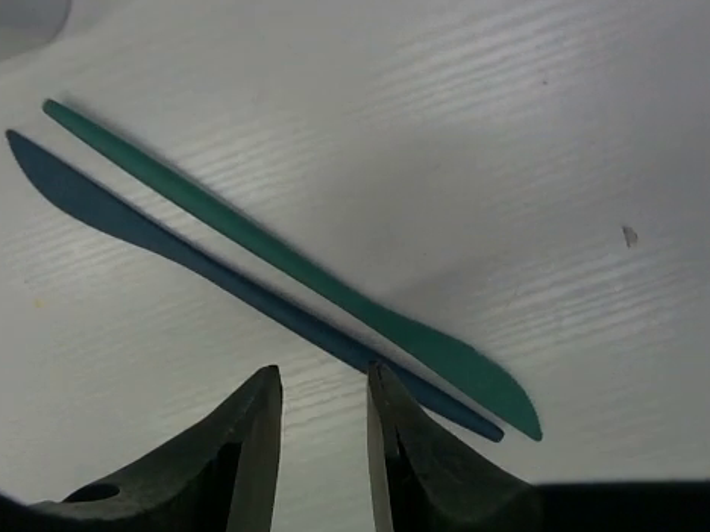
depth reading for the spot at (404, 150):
18.6 centimetres
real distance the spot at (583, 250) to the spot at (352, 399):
8.9 centimetres
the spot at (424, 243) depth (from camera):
19.0 centimetres
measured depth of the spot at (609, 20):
17.4 centimetres
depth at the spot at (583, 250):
18.5 centimetres
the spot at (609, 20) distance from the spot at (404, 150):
6.8 centimetres
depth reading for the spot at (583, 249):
18.5 centimetres
